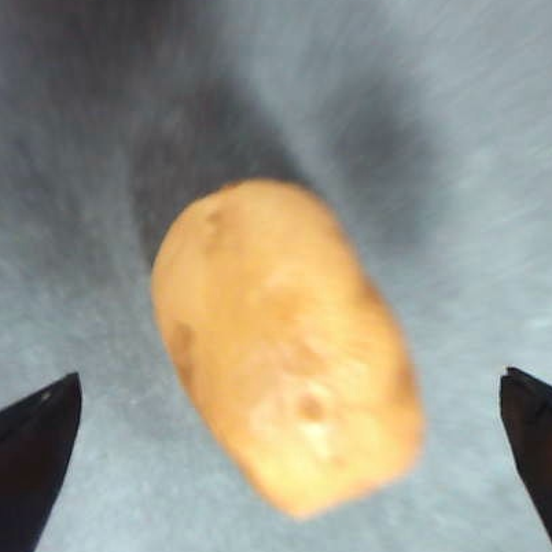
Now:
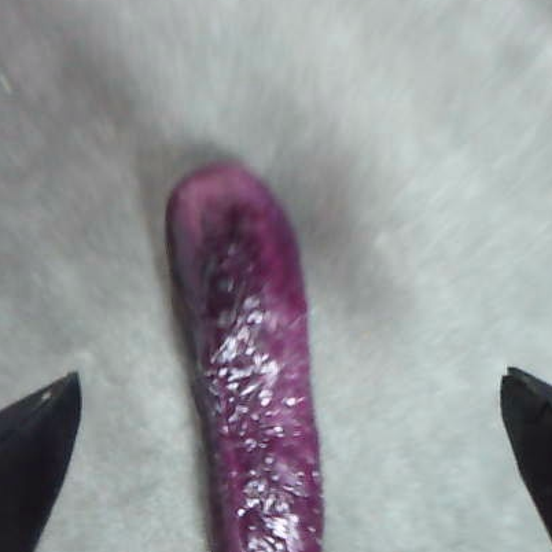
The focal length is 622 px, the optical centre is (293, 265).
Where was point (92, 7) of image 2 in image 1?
out of view
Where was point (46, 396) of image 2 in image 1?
on the gripper
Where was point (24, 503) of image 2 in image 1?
on the gripper
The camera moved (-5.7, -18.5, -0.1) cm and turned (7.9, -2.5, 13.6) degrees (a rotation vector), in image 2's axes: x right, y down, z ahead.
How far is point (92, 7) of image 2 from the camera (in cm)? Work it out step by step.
Same point in image 1: out of view, so can't triangulate
Estimated depth ≈ 22.5 cm
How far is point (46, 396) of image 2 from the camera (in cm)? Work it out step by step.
Same point in image 1: it moves with the camera, so can't triangulate
Estimated depth ≈ 11.6 cm
